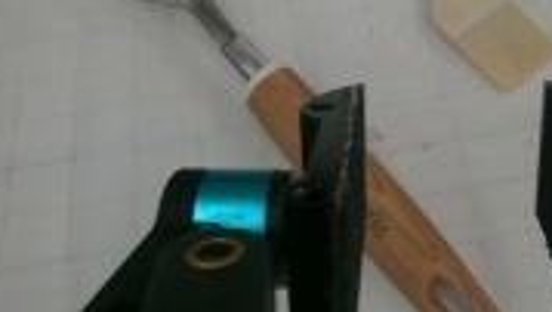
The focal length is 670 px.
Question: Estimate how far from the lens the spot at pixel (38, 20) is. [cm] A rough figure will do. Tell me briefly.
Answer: The spot at pixel (38, 20) sits 30 centimetres from the camera.

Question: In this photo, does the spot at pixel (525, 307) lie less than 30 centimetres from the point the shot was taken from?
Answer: yes

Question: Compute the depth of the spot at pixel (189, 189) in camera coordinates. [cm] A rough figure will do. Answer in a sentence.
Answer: The distance from the camera to the spot at pixel (189, 189) is 9 centimetres.

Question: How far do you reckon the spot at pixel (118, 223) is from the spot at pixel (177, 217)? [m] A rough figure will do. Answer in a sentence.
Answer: As the crow flies, the spot at pixel (118, 223) to the spot at pixel (177, 217) is 0.17 metres.

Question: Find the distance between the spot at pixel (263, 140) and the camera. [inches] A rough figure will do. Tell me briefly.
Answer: The depth of the spot at pixel (263, 140) is 10 inches.

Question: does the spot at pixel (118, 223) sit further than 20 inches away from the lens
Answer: no

